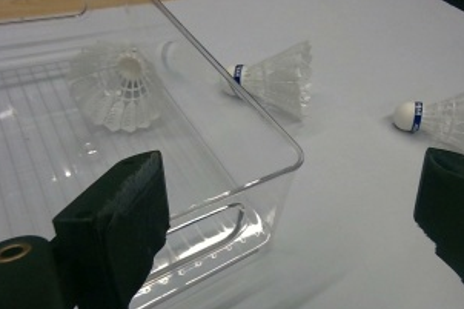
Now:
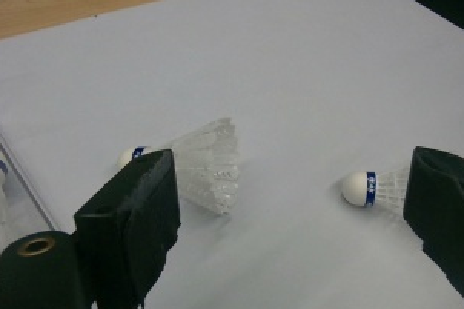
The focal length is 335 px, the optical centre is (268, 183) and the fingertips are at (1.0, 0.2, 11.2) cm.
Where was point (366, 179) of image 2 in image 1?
[414, 106]
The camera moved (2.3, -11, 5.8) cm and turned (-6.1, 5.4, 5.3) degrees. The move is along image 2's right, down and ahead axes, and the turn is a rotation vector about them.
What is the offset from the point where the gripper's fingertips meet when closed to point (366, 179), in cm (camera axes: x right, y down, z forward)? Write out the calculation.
Same point in image 1: (414, 106)
Lens distortion: small
Corrected for the turn = (414, 106) rotated by (6.1, -5.4, -5.3) degrees = (373, 59)
Disparity in y = 59 − 179 = -120 px
Pixels from centre = 59 − 183 = -124 px
Depth = (focal length × move down − pixels from centre × move ahead) / disparity = (335 × (-11) − (-124) × 5.8) / (-120) = (-3685 − (-719.2)) / (-120) = -2965.8 / (-120) = 24.7 cm
Right of the camera = (x − centre x) × depth / focal length = (366 − 268) × 24.7 / 335 = 7.2 cm
Down from the camera = (y − centre y) × depth / focal length = (179 − 183) × 24.7 / 335 = -0.3 cm
Offset = (right, down, depth) − fingertips = (7.2, -0.3, 24.7) − (1.0, 0.2, 11.2) = (6.2, -0.5, 13.5) cm
Would the fingertips close on that exact spot? no
